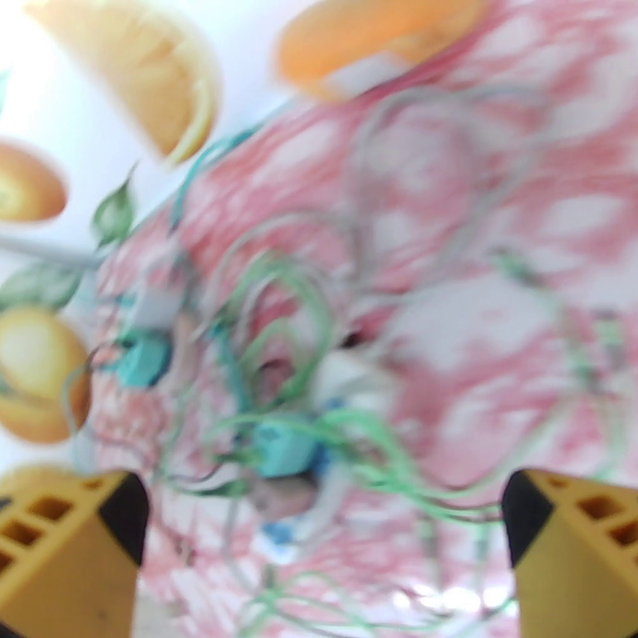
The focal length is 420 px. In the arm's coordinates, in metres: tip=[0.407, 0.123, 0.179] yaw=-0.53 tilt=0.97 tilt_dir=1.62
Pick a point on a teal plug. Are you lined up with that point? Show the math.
Teal plug: at (288, 453)
Spot straight below the gripper: (513, 443)
Gap right in the image ≈ -0.146 m
Gap up in the image ≈ -0.002 m
Image right, in the arm's axes = (cos(yaw), sin(yaw)) = (cos(-0.53), sin(-0.53)) = (0.863, -0.506)
Image up, in the arm's axes = (-sin(yaw), cos(yaw)) = (0.506, 0.863)
Move = gap right · image right + gap up · image up = -0.146 · (0.863, -0.506) + (-0.002) · (0.506, 0.863) = (-0.127, 0.072) m
Goal = tip + move = (0.407, 0.123) + (-0.127, 0.072) = (0.280, 0.195) m
Distance to move = √((-0.127)² + 0.072²) = 0.146 m
Lined up (within 0.02 m)? 0.146 ≥ 0.02, so no
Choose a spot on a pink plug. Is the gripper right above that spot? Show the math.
Pink plug: at (276, 499)
Spot straight below the gripper: (513, 443)
Gap right in the image ≈ -0.152 m
Gap up in the image ≈ -0.037 m
Image right, in the arm's axes = (cos(yaw), sin(yaw)) = (cos(-0.53), sin(-0.53)) = (0.863, -0.506)
Image up, in the arm's axes = (-sin(yaw), cos(yaw)) = (0.506, 0.863)
Move = gap right · image right + gap up · image up = -0.152 · (0.863, -0.506) + (-0.037) · (0.506, 0.863) = (-0.150, 0.045) m
Goal = tip + move = (0.407, 0.123) + (-0.150, 0.045) = (0.257, 0.168) m
Distance to move = √((-0.150)² + 0.045²) = 0.157 m
Lined up (within 0.02 m)? 0.157 ≥ 0.02, so no
